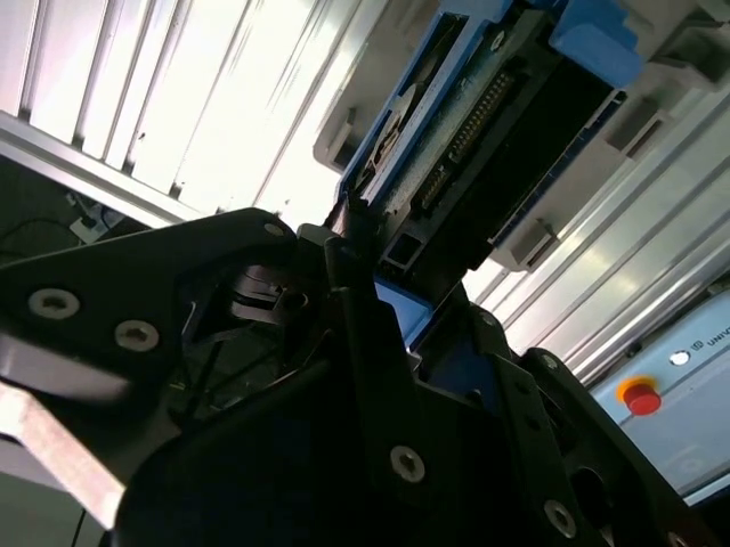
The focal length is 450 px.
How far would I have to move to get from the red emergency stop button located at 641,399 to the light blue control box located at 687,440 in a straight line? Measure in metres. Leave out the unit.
0.120
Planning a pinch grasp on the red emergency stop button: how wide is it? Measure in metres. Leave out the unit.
0.028
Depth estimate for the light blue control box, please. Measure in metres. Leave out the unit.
0.471
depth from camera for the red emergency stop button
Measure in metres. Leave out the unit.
0.412
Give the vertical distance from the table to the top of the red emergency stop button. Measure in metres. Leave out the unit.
0.055
